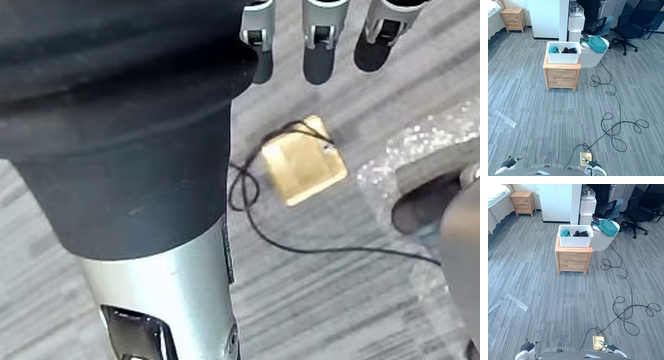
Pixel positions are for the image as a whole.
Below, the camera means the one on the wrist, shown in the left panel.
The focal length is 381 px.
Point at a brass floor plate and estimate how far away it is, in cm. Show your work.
Pixel: (303, 165)
Edges: (284, 130), (318, 192)
Size in the image = √((318 - 284)² + (192 - 130)²) = 71 px
Real size ≈ 11.7 cm
Depth = focal length × real size / size in the image = 381 × 11.7 / 71 = 62.8 cm
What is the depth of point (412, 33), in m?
0.607
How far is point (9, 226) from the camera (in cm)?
81.5
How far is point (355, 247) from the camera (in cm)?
59.5
